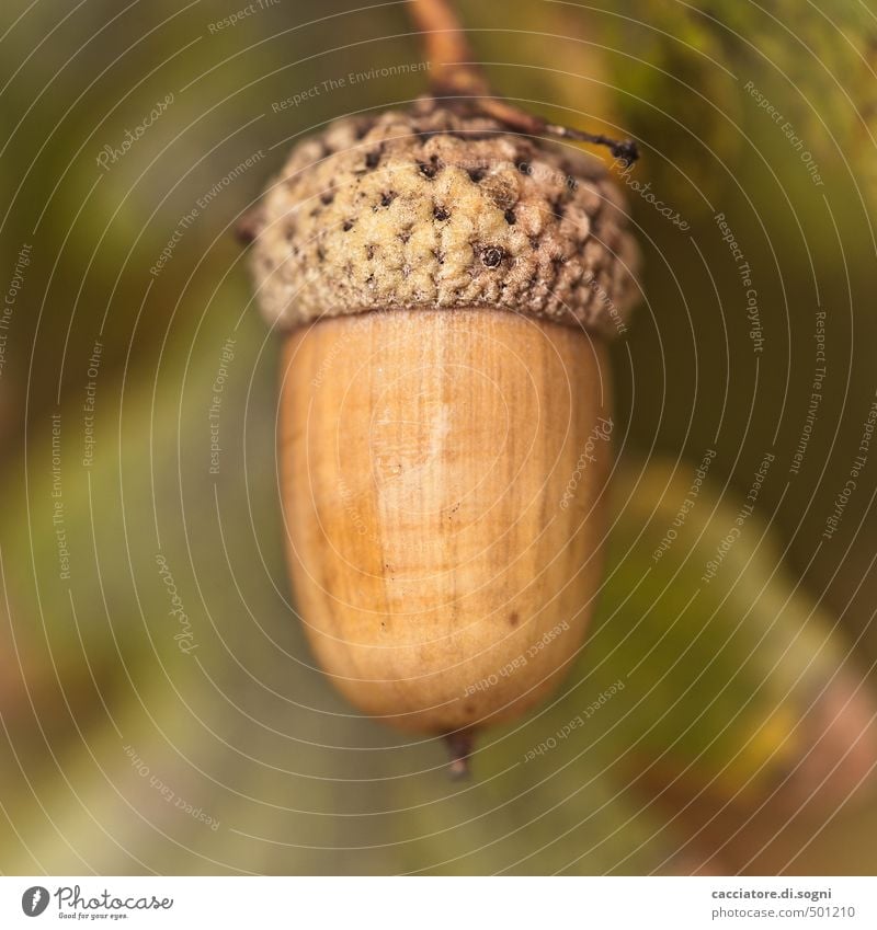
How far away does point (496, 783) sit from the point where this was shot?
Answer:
0.065 m
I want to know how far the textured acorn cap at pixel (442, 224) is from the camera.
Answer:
0.055 m
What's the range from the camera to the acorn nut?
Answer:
0.056 m
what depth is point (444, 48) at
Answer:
0.062 m
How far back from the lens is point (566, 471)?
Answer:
0.058 m
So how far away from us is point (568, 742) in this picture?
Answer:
0.066 m
